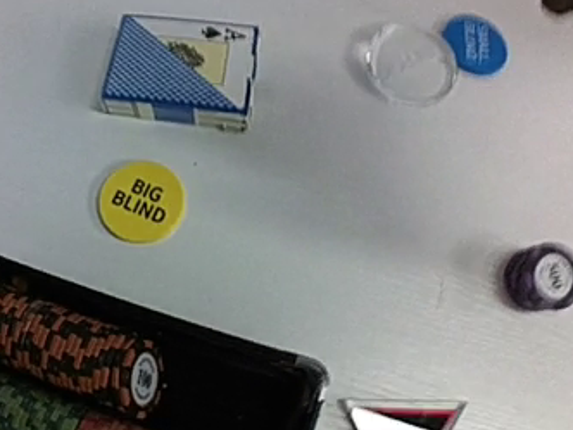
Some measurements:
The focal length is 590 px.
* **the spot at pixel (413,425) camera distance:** 307 mm
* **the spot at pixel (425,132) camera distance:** 372 mm
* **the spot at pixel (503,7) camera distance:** 416 mm
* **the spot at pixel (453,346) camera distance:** 328 mm
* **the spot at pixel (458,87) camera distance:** 387 mm
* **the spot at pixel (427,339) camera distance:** 328 mm
